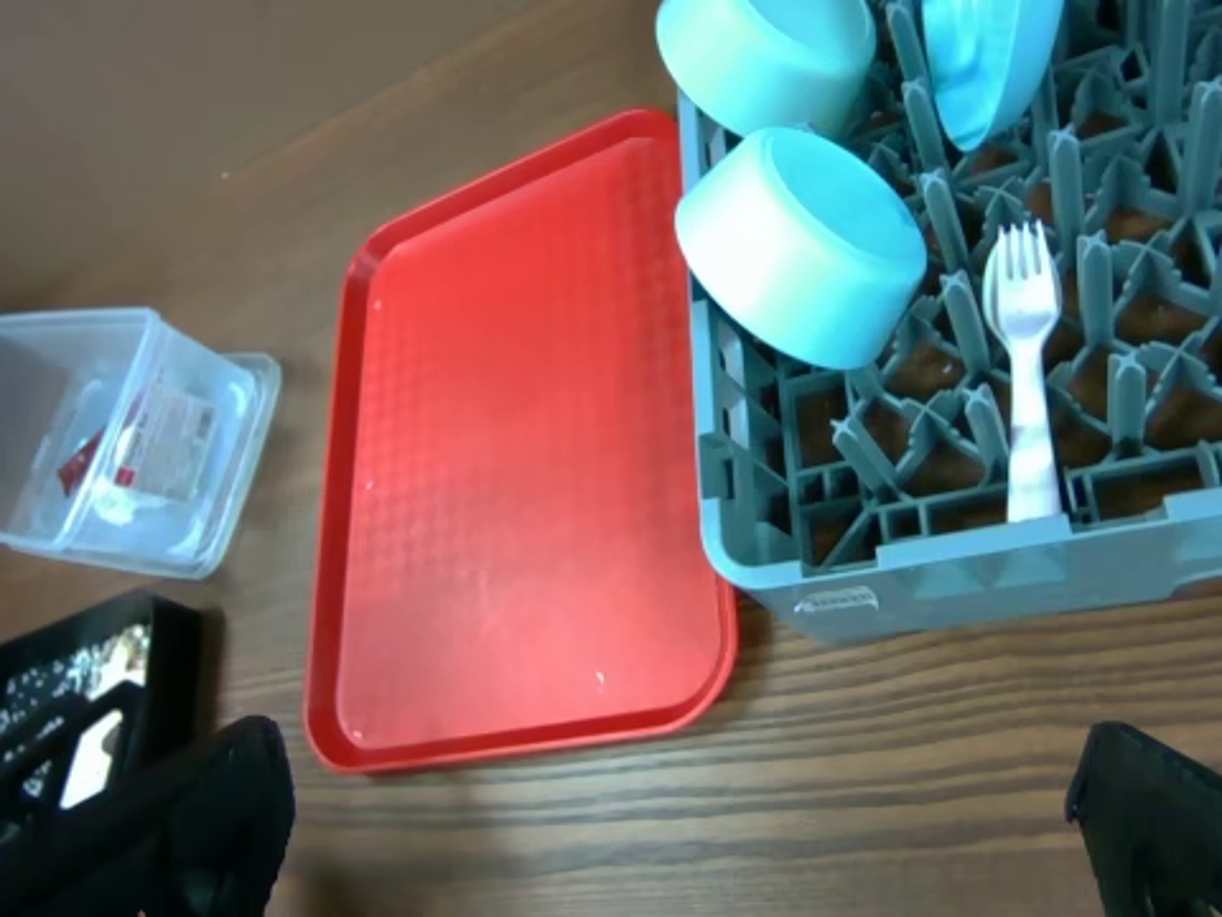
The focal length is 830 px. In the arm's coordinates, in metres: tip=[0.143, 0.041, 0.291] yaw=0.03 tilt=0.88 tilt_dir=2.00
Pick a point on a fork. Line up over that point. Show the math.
Fork: at (1029, 357)
Where the gripper would land: (985, 771)
Offset right in the image ≈ 0.041 m
Offset up in the image ≈ 0.167 m
Image right, in the arm's axes = (cos(yaw), sin(yaw)) = (cos(0.03), sin(0.03)) = (1.000, 0.030)
Image up, in the arm's axes = (-sin(yaw), cos(yaw)) = (-0.030, 1.000)
Move = offset right × image right + offset up × image up = 0.041 × (1.000, 0.030) + 0.167 × (-0.030, 1.000) = (0.036, 0.168) m
Target = tip + move = (0.143, 0.041) + (0.036, 0.168) = (0.179, 0.209) m
Distance to move = √(0.036² + 0.168²) = 0.172 m
Lined up already (within 0.02 m)? 0.172 ≥ 0.02, so no
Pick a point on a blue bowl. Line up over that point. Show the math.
Blue bowl: at (800, 210)
Where the gripper would land: (985, 771)
Offset right in the image ≈ -0.034 m
Offset up in the image ≈ 0.209 m
Image right, in the arm's axes = (cos(yaw), sin(yaw)) = (cos(0.03), sin(0.03)) = (1.000, 0.030)
Image up, in the arm's axes = (-sin(yaw), cos(yaw)) = (-0.030, 1.000)
Move = offset right × image right + offset up × image up = -0.034 × (1.000, 0.030) + 0.209 × (-0.030, 1.000) = (-0.040, 0.208) m
Target = tip + move = (0.143, 0.041) + (-0.040, 0.208) = (0.103, 0.249) m
Distance to move = √((-0.040)² + 0.208²) = 0.212 m
Lined up already (within 0.02 m)? 0.212 ≥ 0.02, so no
